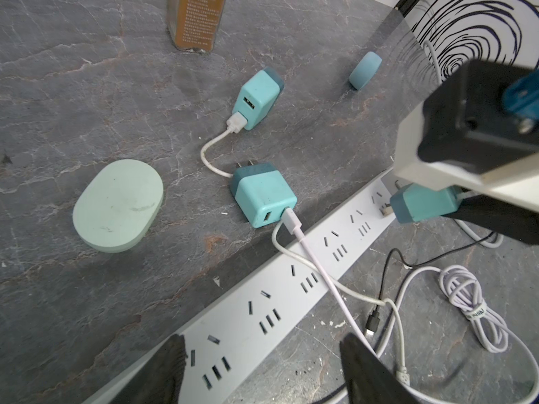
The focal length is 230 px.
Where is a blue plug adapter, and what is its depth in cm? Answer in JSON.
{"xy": [260, 91], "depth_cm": 21.2}
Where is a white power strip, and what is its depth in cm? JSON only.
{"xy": [246, 322], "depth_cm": 14.6}
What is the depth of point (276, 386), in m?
0.170
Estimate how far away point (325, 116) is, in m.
0.307
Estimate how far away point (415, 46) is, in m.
0.553
